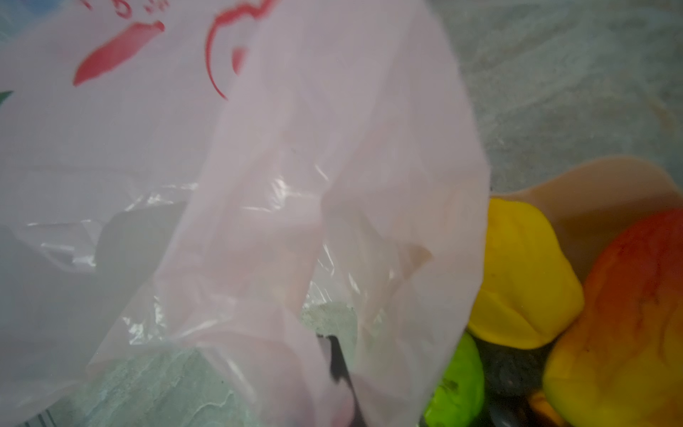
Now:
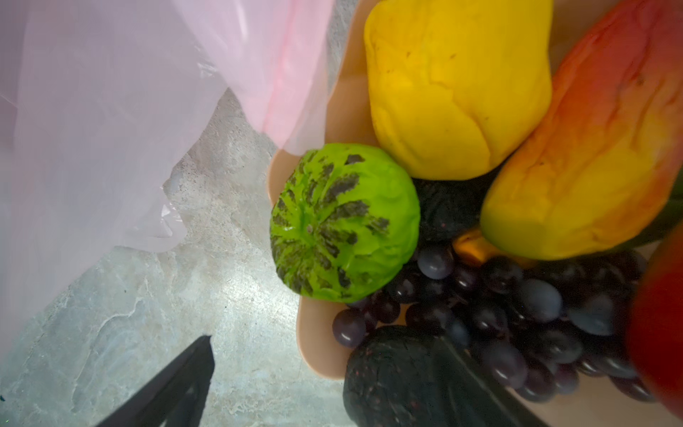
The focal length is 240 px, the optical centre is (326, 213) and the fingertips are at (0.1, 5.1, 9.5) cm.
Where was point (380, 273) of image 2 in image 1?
[452, 424]
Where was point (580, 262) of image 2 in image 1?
out of view
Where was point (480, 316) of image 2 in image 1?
out of view
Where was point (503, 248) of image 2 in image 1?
[568, 421]
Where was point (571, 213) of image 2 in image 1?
[617, 405]
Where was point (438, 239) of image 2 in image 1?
[507, 394]
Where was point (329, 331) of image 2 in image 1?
out of view
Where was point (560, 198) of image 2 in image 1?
[606, 388]
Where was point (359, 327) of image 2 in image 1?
out of view
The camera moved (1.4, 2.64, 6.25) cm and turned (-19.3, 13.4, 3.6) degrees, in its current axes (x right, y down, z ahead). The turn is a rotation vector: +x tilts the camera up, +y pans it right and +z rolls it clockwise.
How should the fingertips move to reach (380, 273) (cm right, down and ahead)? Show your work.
Match in image 1: (452, 424)
Lens distortion: small, but non-square pixels can throw off triangulation
Depth ≈ 9.1 cm
Right of the camera ≈ 2.0 cm
Down from the camera ≈ 2.1 cm
Offset = (right, down, depth) - fingertips = (2.0, 2.1, 9.1) - (0.1, 5.1, 9.5) = (1.9, -3.0, -0.4) cm
Is that point where the fingertips would close? no
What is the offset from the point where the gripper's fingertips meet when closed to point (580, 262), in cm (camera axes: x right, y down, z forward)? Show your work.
Match in image 1: out of view, so can't triangulate
Depth ≈ 11.4 cm
Right of the camera = (x - centre x) × depth / focal length = (580 - 326) × 11.4 / 240 = 12.1 cm
Down from the camera = (y - centre y) × depth / focal length = (262 - 213) × 11.4 / 240 = 2.3 cm
Offset = (right, down, depth) - fingertips = (12.1, 2.3, 11.4) - (0.1, 5.1, 9.5) = (12.0, -2.8, 1.9) cm
Is that point where the fingertips would close? no
